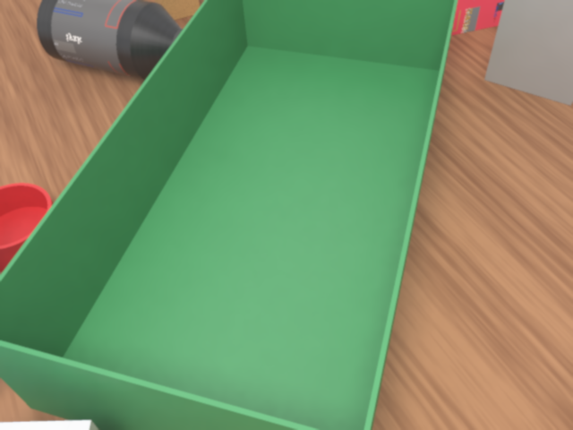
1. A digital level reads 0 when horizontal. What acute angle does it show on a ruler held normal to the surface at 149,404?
~0 degrees
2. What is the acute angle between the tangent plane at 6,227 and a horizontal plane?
~0 degrees
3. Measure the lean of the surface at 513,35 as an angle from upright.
~0 degrees
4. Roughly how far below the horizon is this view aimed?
~49 degrees
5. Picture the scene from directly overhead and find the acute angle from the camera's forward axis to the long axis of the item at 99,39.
~64 degrees
